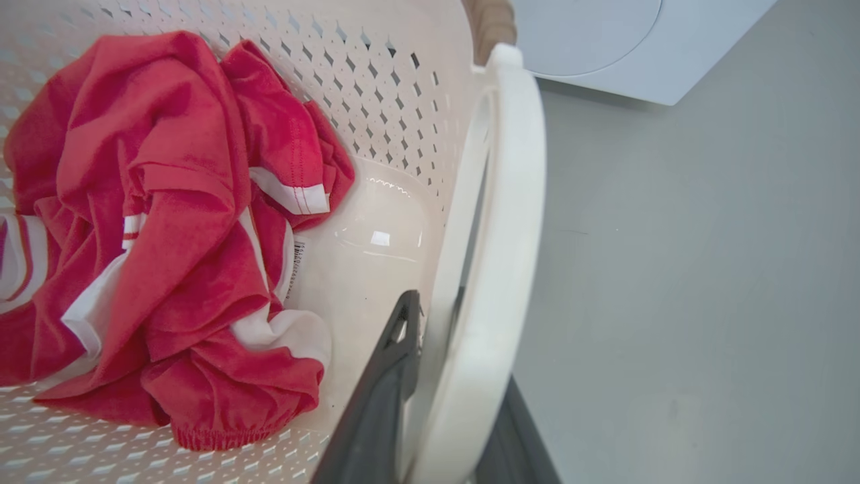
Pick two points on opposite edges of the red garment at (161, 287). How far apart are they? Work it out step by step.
Actual size ~ 21.6 cm
Edge pixels: (142, 424), (197, 36)
Apparent size = sqrt((197 - 142)**2 + (424 - 36)**2) = 392 px
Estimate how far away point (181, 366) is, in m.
0.167
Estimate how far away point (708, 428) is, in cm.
21.9
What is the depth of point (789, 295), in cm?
22.7
